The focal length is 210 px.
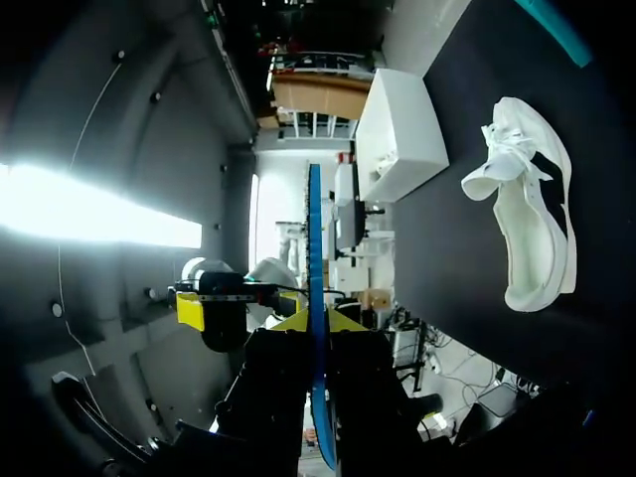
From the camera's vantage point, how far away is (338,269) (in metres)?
3.838

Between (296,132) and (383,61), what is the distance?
2796mm

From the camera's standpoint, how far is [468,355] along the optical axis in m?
1.021

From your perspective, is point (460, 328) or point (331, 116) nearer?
point (460, 328)

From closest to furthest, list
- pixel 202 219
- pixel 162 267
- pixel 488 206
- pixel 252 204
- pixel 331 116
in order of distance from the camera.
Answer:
pixel 488 206 → pixel 162 267 → pixel 202 219 → pixel 331 116 → pixel 252 204

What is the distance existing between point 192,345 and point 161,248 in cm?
194.6

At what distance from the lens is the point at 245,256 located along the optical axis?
4828 millimetres

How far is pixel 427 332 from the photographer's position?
1606mm

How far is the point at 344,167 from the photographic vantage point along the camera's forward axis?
68.36 inches

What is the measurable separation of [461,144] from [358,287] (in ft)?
12.167

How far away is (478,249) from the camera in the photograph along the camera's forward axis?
0.324 meters

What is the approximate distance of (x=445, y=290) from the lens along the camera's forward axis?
432 millimetres

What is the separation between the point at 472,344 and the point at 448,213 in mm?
304

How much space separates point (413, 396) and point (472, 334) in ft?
6.876

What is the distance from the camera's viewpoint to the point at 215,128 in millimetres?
3854

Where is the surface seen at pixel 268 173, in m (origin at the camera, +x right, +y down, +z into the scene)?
(-1.291, -1.556, 5.098)

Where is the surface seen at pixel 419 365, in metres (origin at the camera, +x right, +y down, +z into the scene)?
(0.952, 1.241, 1.553)

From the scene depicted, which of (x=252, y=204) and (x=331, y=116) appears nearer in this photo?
(x=331, y=116)

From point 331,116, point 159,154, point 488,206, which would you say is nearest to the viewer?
point 488,206

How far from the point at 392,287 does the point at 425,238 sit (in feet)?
8.089

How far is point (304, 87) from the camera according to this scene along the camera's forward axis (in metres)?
2.704

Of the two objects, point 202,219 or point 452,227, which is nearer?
point 452,227

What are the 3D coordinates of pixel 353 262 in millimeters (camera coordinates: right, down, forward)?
(700, 587, 4331)
